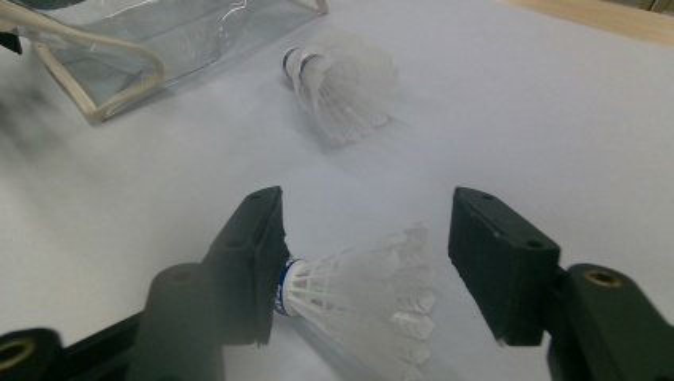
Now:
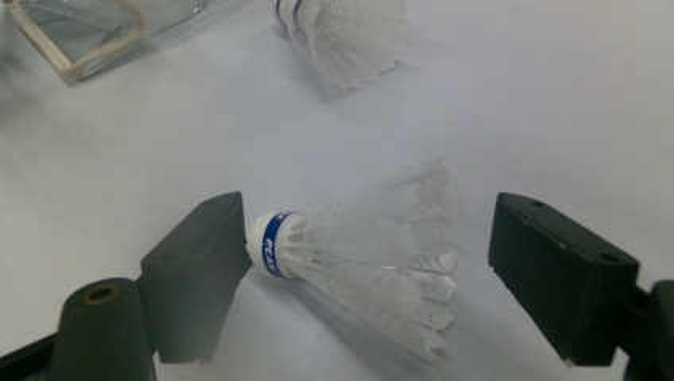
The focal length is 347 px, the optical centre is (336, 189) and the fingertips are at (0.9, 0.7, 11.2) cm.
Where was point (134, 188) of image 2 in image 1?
[153, 226]
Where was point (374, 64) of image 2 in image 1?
[369, 119]
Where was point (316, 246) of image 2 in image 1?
[318, 291]
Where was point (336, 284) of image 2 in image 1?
[333, 324]
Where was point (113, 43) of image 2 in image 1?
[134, 88]
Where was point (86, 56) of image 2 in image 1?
[110, 100]
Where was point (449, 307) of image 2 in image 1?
[427, 344]
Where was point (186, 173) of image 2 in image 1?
[200, 214]
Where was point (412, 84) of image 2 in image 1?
[401, 139]
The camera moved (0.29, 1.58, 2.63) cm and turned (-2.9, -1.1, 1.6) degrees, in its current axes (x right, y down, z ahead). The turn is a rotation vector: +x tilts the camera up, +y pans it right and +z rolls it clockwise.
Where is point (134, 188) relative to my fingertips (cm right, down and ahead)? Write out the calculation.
In image 1: (153, 226)
Lens distortion: small
Without the rotation = (153, 226) rotated by (2.9, 1.1, -1.6) degrees = (163, 213)
Parallax in x = 163 - 134 = 29 px
Pixels from centre = 163 - 336 = -173 px
Depth = (focal length × move right - pixels from centre × move ahead) / parallax = (347 × 0.29 - (-173) × 2.63) / 29 = (100.63 - (-454.99)) / 29 = 555.62 / 29 = 19.2 cm
Right of the camera = (x - centre x) × depth / focal length = (134 - 336) × 19.2 / 347 = -11.2 cm
Down from the camera = (y - centre y) × depth / focal length = (188 - 189) × 19.2 / 347 = -0.1 cm
Offset = (right, down, depth) - fingertips = (-11.2, -0.1, 19.2) - (0.9, 0.7, 11.2) = (-12.1, -0.8, 8.0) cm
If I closed now, would that point be between the fingertips? no
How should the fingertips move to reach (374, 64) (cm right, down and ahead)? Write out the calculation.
In image 1: (369, 119)
Lens distortion: small
Without the rotation = (369, 119) rotated by (2.9, 1.1, -1.6) degrees = (374, 99)
Parallax in y = 99 - 64 = 35 px
Pixels from centre = 99 - 189 = -90 px
Depth = (focal length × move down - pixels from centre × move ahead) / parallax = (347 × 1.58 - (-90) × 2.63) / 35 = (548.26 - (-236.7)) / 35 = 784.96 / 35 = 22.4 cm
Right of the camera = (x - centre x) × depth / focal length = (374 - 336) × 22.4 / 347 = 2.5 cm
Down from the camera = (y - centre y) × depth / focal length = (64 - 189) × 22.4 / 347 = -8.1 cm
Offset = (right, down, depth) - fingertips = (2.5, -8.1, 22.4) - (0.9, 0.7, 11.2) = (1.6, -8.8, 11.2) cm
If I closed now, would that point be between the fingertips? no
